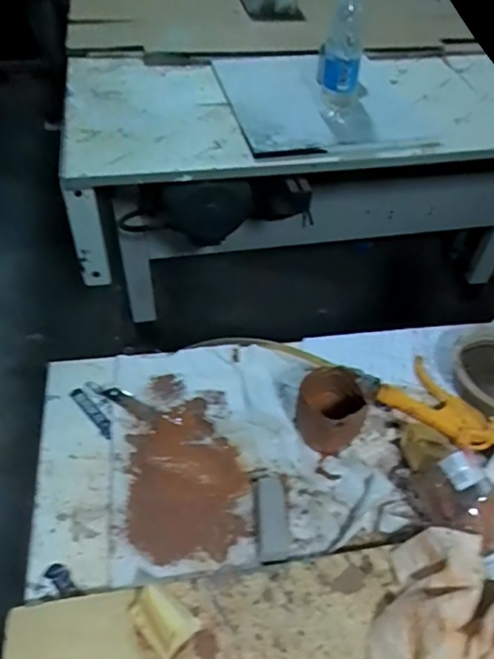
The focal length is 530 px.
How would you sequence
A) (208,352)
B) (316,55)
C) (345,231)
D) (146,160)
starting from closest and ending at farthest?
(208,352)
(146,160)
(316,55)
(345,231)

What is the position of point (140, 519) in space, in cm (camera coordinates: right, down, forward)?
(-9.9, 17.6, 48.8)

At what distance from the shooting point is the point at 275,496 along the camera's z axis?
0.512 m

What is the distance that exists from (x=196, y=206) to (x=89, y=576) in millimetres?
693

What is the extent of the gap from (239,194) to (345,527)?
0.679 meters

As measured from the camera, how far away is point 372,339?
0.673 meters

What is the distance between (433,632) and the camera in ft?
1.264

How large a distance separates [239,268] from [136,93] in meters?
0.916

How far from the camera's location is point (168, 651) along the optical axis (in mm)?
396

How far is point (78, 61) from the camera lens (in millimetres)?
981

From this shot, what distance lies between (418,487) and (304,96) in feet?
2.400

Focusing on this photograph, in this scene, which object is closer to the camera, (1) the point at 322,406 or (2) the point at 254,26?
(1) the point at 322,406

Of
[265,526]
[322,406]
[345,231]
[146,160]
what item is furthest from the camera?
[345,231]

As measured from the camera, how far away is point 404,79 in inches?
44.97

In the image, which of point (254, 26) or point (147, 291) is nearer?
point (254, 26)

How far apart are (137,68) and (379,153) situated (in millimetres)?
492

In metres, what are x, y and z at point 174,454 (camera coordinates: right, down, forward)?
(-0.073, 0.127, 0.539)

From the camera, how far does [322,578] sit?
17.94 inches

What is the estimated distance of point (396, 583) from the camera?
0.452 m

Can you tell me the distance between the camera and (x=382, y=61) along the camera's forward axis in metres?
1.197

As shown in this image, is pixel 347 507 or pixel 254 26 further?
pixel 254 26

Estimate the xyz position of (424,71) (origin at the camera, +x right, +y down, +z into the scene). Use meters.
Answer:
(0.381, -0.555, 1.173)

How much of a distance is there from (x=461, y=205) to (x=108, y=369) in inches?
51.50
